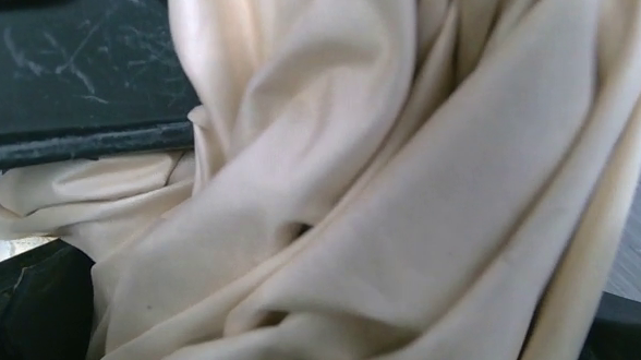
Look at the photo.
how far the canopy fabric at x=352, y=259 from gripper fingers
Answer: about 88 millimeters
